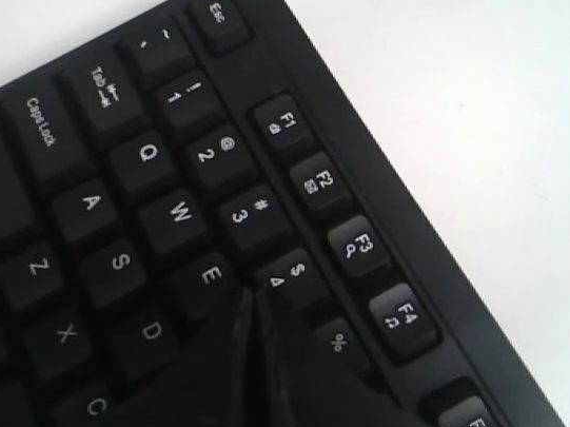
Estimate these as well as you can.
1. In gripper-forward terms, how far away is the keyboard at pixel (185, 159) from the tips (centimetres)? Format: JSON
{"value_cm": 3.2}
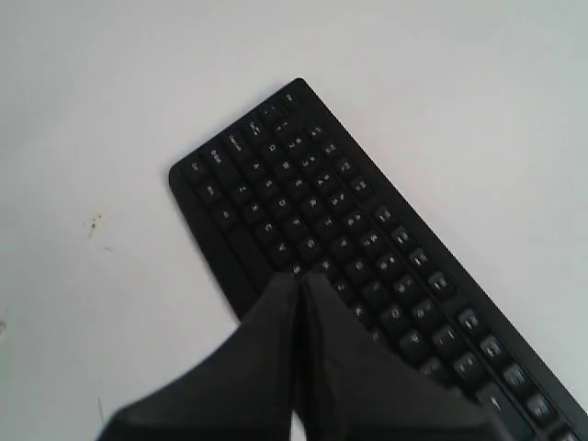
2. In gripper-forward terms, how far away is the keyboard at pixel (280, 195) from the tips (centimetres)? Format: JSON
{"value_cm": 21.8}
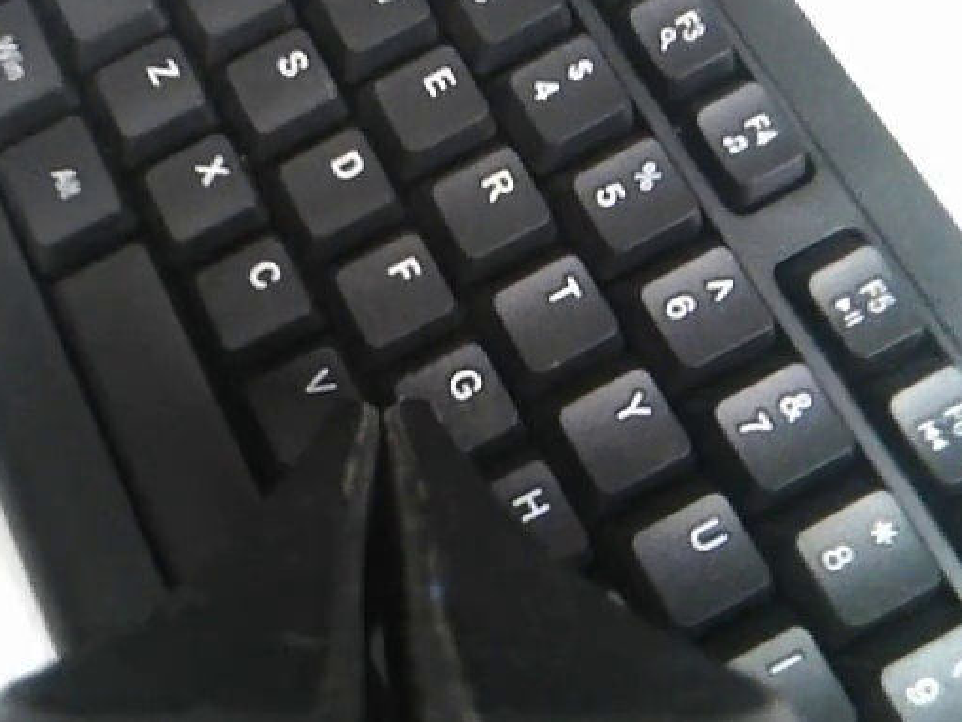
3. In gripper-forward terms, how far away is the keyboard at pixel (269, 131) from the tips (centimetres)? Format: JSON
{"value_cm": 4.1}
